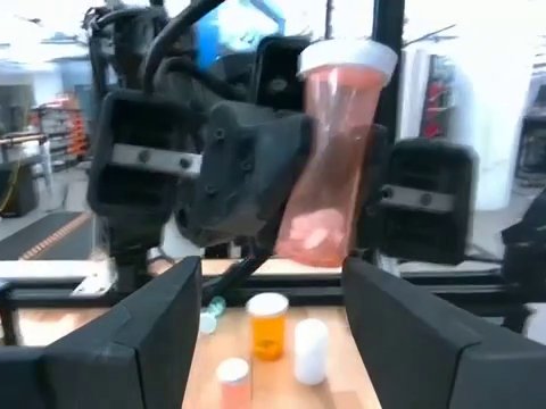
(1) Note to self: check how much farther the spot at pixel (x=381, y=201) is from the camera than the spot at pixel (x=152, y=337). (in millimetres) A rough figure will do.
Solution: Approx. 122 mm.
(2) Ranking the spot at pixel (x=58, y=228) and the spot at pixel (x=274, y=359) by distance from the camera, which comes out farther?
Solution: The spot at pixel (x=58, y=228).
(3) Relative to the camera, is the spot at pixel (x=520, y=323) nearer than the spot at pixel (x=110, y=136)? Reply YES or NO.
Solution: NO.
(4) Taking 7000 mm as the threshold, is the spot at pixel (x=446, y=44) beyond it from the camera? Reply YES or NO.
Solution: NO.
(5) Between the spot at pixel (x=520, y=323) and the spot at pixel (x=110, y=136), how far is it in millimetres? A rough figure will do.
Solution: Approx. 617 mm.
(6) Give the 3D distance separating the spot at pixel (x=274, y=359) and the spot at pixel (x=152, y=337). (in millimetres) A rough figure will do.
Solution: Approx. 394 mm.
